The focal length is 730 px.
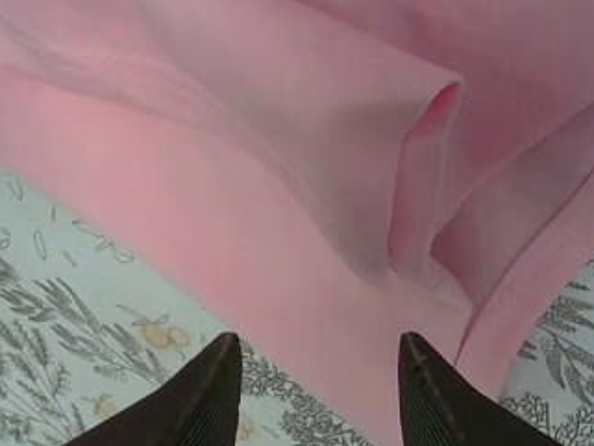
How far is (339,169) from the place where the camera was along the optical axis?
15.7cm

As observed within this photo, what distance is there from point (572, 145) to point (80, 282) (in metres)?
0.187

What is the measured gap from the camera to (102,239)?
261 millimetres

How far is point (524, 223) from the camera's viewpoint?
7.33 inches

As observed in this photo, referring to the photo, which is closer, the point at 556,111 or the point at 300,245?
the point at 556,111

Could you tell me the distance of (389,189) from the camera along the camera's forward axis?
0.507 feet

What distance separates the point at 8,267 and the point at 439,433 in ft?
0.792

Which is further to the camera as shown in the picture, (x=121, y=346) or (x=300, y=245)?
(x=121, y=346)

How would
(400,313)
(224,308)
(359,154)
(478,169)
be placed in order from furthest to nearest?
(224,308) → (400,313) → (478,169) → (359,154)

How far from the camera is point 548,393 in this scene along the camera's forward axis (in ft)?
0.682

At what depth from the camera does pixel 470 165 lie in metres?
0.181

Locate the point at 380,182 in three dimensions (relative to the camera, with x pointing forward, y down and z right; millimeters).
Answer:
(154, -9, 18)

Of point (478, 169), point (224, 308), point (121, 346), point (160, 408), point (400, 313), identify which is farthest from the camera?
point (121, 346)

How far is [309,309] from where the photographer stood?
231 mm

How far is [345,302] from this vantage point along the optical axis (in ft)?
0.734

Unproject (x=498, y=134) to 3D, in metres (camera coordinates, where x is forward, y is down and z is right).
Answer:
(0.175, -0.021, 0.049)

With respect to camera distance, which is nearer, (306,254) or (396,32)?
(396,32)

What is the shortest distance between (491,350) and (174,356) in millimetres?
122

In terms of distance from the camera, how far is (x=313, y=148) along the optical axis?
15.8 cm

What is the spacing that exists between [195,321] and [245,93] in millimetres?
119

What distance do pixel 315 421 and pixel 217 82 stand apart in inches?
5.45

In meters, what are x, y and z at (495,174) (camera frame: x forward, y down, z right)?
(0.183, -0.012, 0.050)

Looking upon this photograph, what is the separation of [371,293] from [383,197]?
2.63 inches
